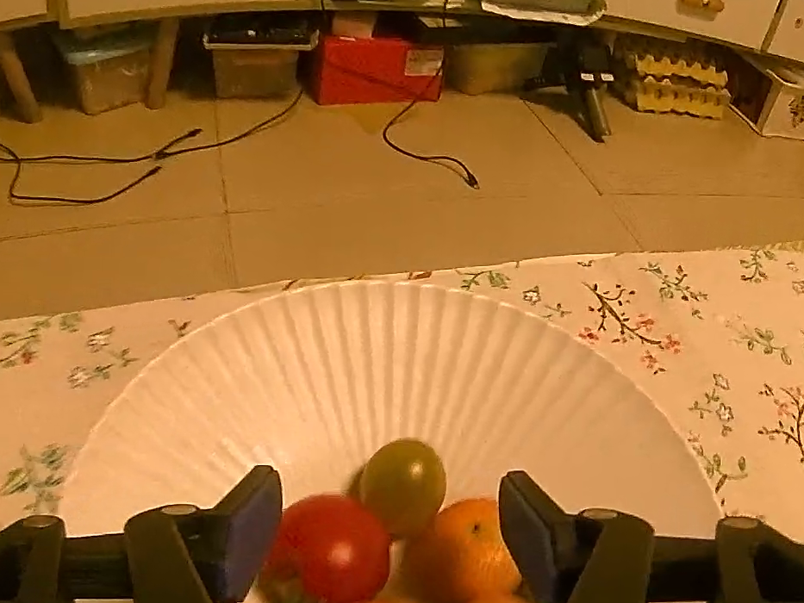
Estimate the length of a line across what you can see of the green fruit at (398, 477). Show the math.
Physical size ≈ 2.8 cm
Edges: (376, 453), (434, 515)
Size in the image = √((434 − 376)² + (515 − 453)²) = 85 px
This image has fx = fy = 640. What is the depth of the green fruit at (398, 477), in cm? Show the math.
Distance = focal length × physical size / size in the image = 640 × 2.8 / 85 = 21.1 cm
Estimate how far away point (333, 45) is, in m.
0.992
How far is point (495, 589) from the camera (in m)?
0.178
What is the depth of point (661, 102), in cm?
124.0
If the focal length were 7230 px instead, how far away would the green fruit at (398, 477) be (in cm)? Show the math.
Distance = focal length × physical size / size in the image = 7230 × 2.8 / 85 = 238.2 cm
